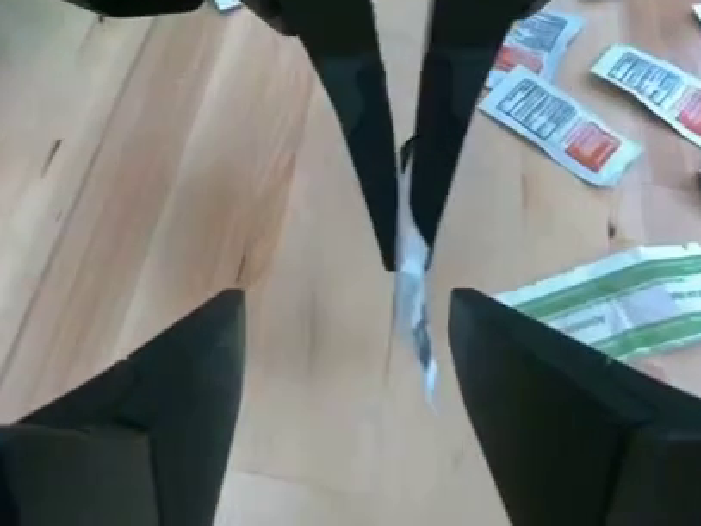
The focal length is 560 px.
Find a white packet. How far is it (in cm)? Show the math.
Position in the image: (527, 104)
Edges: (498, 84), (623, 170)
Span in the image = sqrt((623 - 498)^2 + (170 - 84)^2) = 152 px
Physical span: about 6.1 cm
Distance from the camera = focal length * physical span / span in the image = 560 * 6.1 / 152 = 22.5 cm
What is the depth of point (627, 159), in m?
0.22
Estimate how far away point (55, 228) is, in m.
0.20
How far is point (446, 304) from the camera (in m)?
0.19
